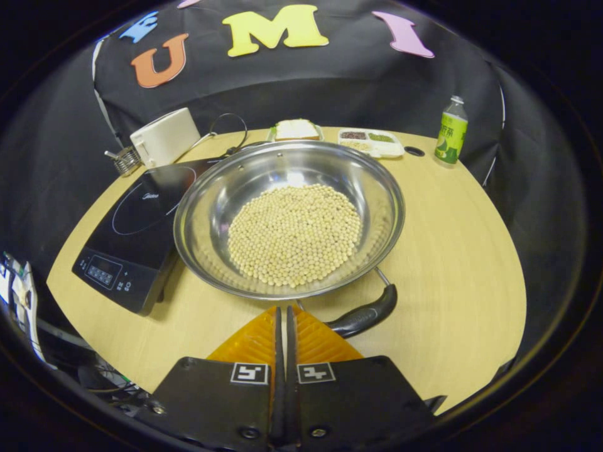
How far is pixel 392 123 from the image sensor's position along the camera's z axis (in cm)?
61.8

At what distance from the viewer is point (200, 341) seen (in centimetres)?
18.5

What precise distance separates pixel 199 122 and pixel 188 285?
29.56 inches

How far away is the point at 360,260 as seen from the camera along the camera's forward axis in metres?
0.22

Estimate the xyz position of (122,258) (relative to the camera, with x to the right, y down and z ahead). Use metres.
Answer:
(-0.266, 0.055, 0.211)

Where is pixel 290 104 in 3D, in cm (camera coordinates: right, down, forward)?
(-2.7, -50.3, 61.2)

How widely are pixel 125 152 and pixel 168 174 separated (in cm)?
37.9

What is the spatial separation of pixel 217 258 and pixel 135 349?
8.45 inches

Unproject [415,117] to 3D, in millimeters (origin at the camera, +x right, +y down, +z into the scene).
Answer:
(443, -463, 567)

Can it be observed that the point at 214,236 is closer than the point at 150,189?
Yes

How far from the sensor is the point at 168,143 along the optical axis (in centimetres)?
45.8

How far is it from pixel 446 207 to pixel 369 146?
251 mm

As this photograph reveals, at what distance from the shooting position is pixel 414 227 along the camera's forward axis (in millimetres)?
275

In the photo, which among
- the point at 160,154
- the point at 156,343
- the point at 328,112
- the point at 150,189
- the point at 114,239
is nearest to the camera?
the point at 156,343

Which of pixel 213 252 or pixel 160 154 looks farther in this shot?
pixel 160 154

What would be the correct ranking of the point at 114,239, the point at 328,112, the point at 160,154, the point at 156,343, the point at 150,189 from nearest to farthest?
the point at 156,343 → the point at 114,239 → the point at 150,189 → the point at 160,154 → the point at 328,112

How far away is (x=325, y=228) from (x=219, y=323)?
0.20 meters

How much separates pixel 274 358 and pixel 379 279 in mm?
186

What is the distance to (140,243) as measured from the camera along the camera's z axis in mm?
231

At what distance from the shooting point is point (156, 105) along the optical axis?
528 mm

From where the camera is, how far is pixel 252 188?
332 mm

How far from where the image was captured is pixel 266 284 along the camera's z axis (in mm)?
222

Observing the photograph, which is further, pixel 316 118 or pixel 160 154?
pixel 316 118
